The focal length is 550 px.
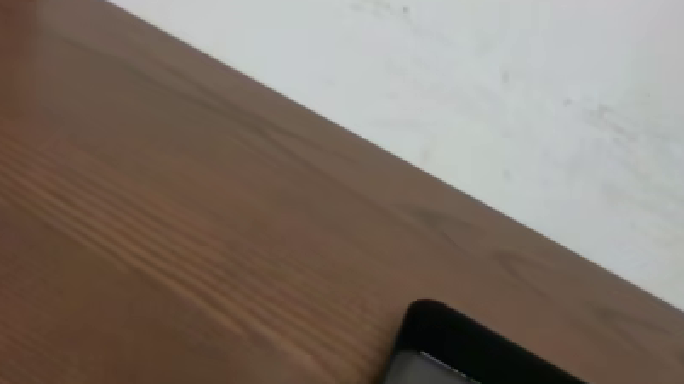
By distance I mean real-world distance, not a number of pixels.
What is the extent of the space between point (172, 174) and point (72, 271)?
5.22 inches

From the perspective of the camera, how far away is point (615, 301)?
54.3 centimetres

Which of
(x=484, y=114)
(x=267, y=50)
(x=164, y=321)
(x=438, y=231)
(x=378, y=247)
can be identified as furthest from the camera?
(x=267, y=50)

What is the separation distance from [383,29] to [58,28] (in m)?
0.317

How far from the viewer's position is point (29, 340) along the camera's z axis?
0.276 metres

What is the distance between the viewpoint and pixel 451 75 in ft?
1.895

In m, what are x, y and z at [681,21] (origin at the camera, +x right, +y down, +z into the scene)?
(0.315, -0.159, 0.491)

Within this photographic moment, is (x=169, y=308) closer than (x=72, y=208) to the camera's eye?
Yes

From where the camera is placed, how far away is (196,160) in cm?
46.8

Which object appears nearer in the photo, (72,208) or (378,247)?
(72,208)

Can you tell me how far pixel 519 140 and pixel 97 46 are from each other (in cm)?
43.5

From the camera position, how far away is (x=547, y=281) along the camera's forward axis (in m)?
0.523

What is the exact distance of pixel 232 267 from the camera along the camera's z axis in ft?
1.223

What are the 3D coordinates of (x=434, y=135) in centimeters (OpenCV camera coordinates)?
(10.3, -6.2, 60.9)

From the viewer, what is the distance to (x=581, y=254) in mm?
606

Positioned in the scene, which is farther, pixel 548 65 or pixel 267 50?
pixel 267 50

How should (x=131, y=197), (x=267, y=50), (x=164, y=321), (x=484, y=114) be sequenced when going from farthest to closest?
(x=267, y=50) → (x=484, y=114) → (x=131, y=197) → (x=164, y=321)

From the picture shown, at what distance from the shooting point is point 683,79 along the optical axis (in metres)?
0.508

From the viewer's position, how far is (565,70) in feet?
1.771

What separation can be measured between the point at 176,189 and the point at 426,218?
0.234 metres

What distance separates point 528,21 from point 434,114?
13.3cm

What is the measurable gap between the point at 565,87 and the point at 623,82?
5.5cm

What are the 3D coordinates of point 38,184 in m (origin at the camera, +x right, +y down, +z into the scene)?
(-0.193, -0.004, 0.373)
